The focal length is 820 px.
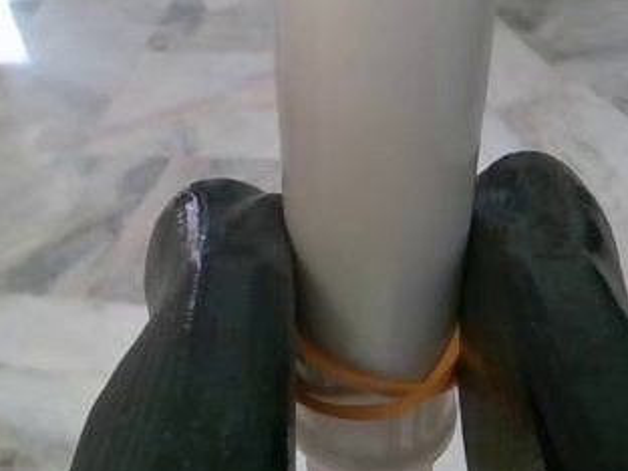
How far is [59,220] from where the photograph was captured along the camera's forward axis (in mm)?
1253

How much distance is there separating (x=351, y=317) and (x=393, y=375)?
11 mm

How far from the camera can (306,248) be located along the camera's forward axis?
0.276 ft

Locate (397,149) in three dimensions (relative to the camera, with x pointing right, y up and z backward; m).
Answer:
(0.008, 0.008, -0.076)

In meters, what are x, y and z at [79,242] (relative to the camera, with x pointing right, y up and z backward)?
(-0.346, -0.009, -1.215)

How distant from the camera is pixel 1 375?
1.054m

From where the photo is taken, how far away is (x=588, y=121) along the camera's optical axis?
126.3 centimetres

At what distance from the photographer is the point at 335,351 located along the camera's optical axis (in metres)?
0.087

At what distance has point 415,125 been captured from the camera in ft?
0.246

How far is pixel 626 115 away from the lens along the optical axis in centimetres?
126.3

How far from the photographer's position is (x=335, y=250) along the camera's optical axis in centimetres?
8.2

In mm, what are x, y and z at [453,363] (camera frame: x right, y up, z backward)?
(16, -15, -98)

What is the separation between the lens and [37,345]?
42.61 inches

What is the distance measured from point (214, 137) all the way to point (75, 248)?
11.62 inches
